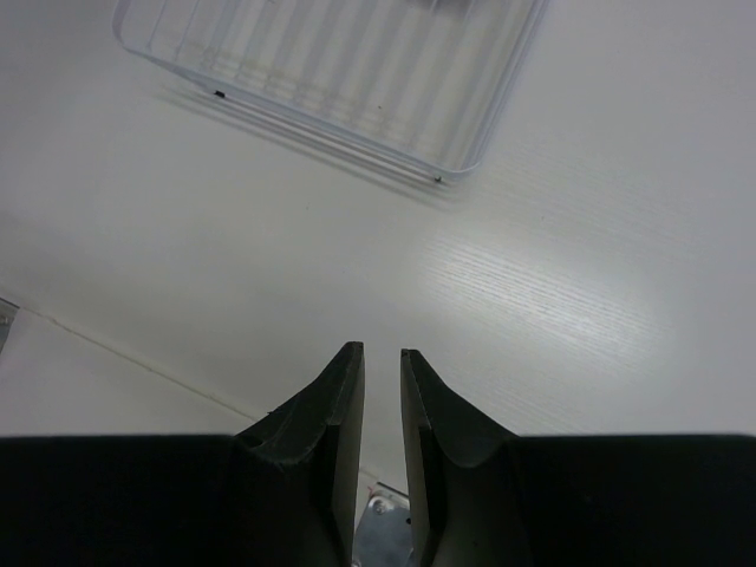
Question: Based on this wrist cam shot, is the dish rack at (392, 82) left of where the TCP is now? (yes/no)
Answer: no

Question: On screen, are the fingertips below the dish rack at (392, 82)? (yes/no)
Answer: yes

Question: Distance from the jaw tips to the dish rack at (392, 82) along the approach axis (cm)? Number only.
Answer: 35.5

